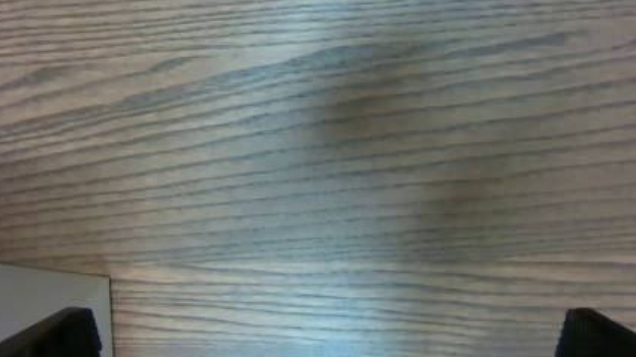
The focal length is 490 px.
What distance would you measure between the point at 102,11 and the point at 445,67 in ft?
0.586

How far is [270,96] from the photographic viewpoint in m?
0.253

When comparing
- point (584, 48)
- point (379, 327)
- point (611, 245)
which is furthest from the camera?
point (379, 327)

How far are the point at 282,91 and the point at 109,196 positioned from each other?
120 millimetres

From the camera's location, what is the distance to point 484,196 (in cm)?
25.7

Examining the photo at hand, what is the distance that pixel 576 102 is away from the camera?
0.237 metres

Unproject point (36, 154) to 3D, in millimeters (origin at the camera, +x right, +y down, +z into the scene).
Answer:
(-162, -14, 279)

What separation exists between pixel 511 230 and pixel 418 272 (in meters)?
0.055

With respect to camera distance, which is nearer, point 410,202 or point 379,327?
point 410,202

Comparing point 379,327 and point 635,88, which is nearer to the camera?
point 635,88

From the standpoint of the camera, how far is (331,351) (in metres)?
0.297

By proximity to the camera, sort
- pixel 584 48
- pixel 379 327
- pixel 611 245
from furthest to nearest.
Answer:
1. pixel 379 327
2. pixel 611 245
3. pixel 584 48

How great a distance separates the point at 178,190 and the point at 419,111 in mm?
140

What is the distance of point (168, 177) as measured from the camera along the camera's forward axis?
0.274 meters

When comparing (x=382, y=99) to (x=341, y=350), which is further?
(x=341, y=350)

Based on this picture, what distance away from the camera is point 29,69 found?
26.3 cm

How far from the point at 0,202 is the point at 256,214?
0.157 metres

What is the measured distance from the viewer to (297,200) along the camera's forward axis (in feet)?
0.884

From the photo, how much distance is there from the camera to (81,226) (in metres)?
0.290

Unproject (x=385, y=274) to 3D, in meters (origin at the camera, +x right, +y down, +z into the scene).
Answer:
(0.038, 0.054, 0.277)

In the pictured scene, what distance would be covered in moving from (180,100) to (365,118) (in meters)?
0.100

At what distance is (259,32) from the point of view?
0.244m

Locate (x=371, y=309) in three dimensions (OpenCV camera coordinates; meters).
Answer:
(0.031, 0.076, 0.285)
